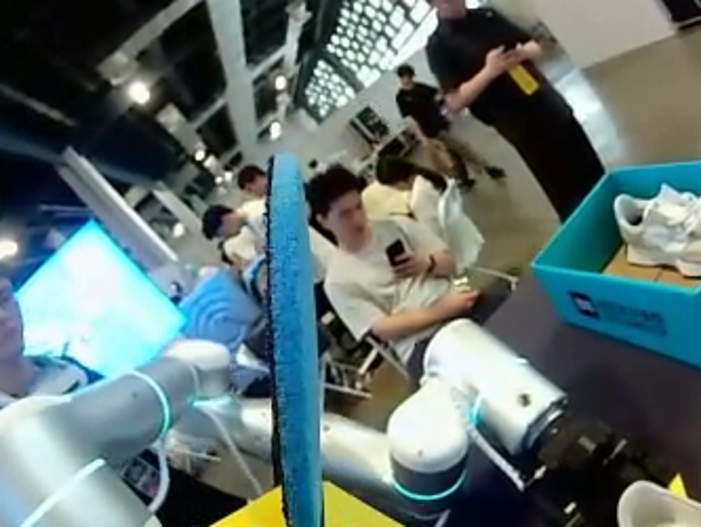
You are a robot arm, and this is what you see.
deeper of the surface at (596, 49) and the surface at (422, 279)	the surface at (596, 49)
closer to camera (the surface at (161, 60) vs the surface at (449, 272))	the surface at (449, 272)
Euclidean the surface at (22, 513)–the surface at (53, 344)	1.6 metres
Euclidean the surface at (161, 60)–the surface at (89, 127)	1.4 metres
